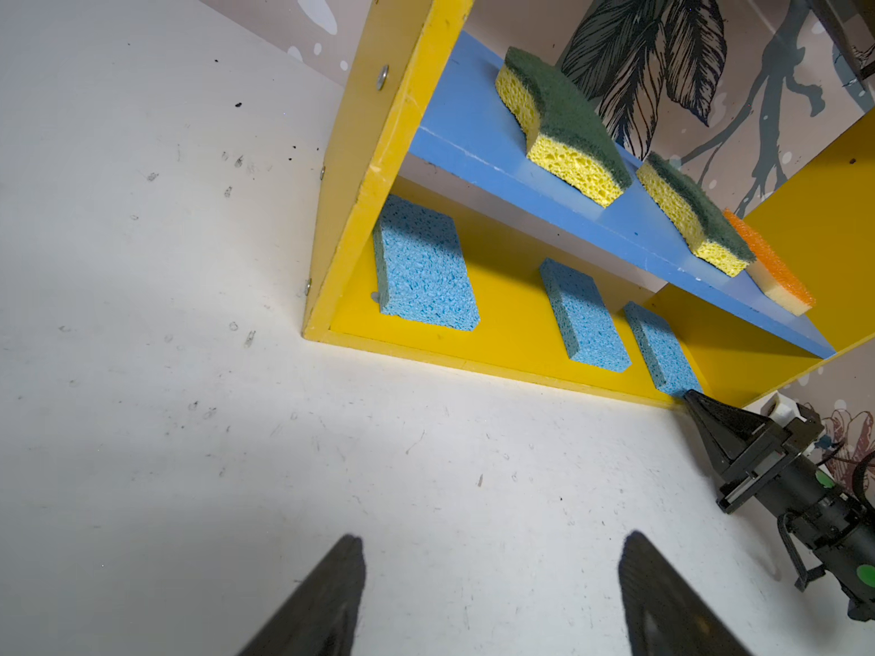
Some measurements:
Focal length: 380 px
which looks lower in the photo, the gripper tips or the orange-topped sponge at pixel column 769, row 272 The gripper tips are lower in the photo.
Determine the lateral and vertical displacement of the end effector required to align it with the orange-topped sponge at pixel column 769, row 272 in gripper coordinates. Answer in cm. It's 27.4cm right and 3.0cm down.
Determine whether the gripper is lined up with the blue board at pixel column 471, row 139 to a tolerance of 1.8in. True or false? false
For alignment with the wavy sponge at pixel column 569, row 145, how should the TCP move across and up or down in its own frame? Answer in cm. The gripper should go 4.5cm right and 7.9cm up.
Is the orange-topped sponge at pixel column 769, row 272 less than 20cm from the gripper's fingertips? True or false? false
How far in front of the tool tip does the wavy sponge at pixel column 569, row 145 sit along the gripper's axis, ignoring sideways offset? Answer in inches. Something like 6.3in.
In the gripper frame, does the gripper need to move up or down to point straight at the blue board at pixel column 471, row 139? Go up.
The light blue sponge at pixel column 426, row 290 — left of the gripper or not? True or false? true
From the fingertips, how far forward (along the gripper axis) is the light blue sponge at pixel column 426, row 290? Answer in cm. Close to 20.4cm.
